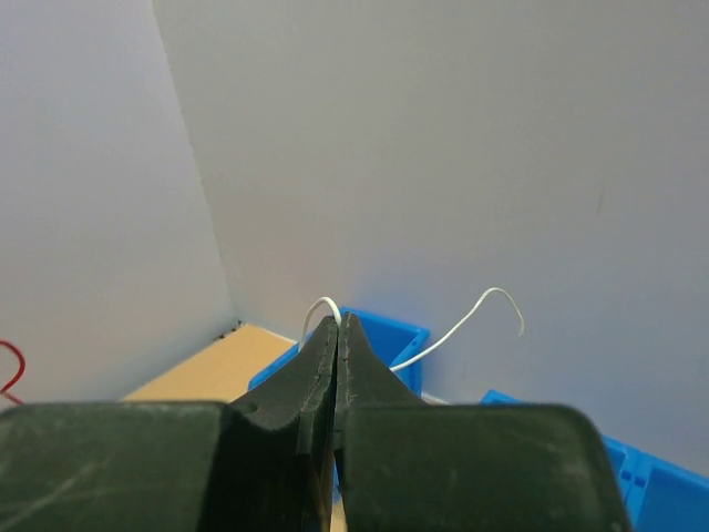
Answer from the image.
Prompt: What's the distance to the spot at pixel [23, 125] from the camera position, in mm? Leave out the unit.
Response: 578

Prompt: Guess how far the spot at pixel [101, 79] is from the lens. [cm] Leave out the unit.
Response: 63.8

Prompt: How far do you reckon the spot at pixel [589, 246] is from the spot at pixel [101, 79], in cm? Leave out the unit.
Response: 69.2

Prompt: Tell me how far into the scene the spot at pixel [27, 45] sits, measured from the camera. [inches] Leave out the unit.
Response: 22.2

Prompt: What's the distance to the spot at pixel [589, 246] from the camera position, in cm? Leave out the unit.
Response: 43.2

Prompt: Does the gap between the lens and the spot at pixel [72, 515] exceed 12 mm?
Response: yes

